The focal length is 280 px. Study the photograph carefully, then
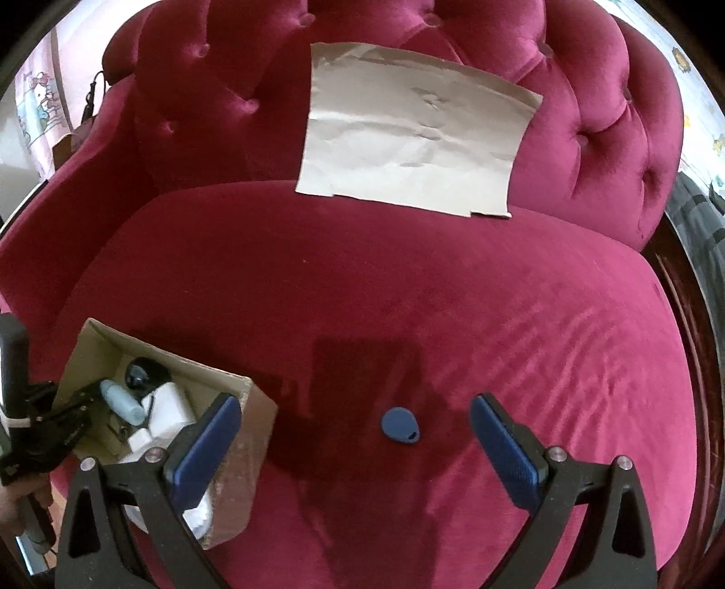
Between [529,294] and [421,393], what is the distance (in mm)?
172

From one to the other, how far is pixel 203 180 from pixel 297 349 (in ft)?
1.369

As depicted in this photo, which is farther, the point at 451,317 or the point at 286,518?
the point at 451,317

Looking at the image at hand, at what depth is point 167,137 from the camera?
0.366 metres

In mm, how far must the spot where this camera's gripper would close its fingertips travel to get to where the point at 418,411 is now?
108

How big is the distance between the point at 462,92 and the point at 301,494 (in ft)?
1.533

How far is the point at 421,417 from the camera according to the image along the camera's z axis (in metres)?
0.212

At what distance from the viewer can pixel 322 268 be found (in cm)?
29.5

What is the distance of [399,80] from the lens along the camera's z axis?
0.859ft

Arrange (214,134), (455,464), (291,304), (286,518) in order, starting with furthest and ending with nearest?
(214,134), (291,304), (455,464), (286,518)

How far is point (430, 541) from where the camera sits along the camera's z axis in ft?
0.515

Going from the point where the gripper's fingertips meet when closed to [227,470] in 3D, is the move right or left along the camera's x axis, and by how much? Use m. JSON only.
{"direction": "left", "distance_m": 0.079}

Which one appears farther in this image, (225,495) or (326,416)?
(326,416)

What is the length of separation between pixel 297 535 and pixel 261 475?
0.058m

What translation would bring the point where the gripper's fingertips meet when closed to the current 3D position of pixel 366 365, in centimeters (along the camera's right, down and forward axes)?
(0.6, 0.8, 10.8)

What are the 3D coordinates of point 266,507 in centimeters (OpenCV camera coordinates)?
(-7.2, 15.2, 17.2)

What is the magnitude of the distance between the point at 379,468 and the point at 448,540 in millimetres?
87

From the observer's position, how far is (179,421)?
0.583 ft

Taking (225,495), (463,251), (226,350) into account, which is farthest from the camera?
(463,251)

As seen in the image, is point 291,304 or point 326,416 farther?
point 291,304

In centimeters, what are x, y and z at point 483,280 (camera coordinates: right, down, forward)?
(13.7, -3.7, 28.2)

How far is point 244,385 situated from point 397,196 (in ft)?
1.011

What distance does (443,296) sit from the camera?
0.273m

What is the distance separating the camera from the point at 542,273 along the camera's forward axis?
287 mm

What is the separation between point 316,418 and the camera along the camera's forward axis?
213 mm

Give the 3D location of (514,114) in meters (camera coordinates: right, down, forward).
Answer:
(0.213, -0.272, 0.263)

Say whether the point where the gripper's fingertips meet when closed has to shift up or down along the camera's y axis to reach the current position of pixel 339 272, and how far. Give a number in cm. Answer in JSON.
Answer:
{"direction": "up", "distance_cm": 8.1}
